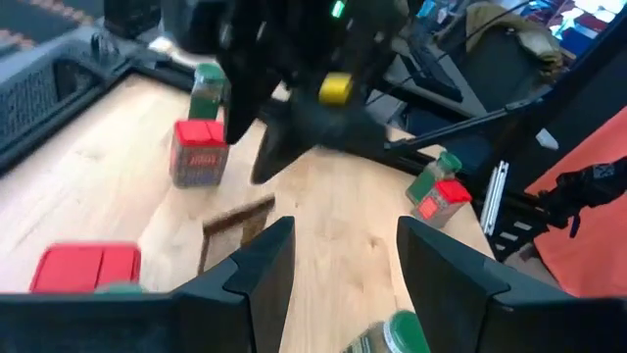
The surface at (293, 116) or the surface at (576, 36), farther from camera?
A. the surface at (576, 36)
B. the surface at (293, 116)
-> A
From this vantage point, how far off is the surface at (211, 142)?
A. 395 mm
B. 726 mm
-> A
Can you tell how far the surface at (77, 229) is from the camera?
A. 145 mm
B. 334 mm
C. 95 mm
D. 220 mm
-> B
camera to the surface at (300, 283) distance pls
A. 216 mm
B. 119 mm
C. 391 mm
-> C
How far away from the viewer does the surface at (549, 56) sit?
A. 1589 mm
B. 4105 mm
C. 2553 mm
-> A
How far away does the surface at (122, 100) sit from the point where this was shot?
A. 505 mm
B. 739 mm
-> A
